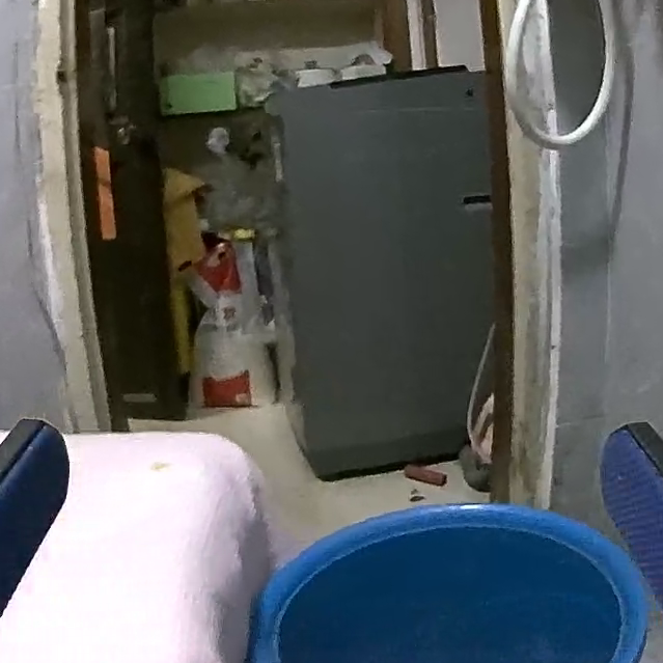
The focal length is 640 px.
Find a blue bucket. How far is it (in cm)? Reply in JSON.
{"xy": [447, 640], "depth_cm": 50.0}
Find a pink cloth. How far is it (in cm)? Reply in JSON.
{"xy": [122, 640], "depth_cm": 24.9}
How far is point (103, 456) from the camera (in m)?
0.456
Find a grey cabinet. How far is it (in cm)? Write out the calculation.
Position in the image: (386, 263)
Edge pixels: (374, 77), (396, 467)
Span in the image = √((396 − 374)² + (467 − 77)²) = 391 px
Actual span ≈ 85.2 cm
Distance from the camera = focal length × actual span ÷ span in the image = 640 × 85.2 ÷ 391 = 139.5 cm
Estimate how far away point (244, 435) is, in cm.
163.8
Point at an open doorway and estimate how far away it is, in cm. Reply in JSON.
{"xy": [278, 70], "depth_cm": 210.7}
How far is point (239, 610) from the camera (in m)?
0.342
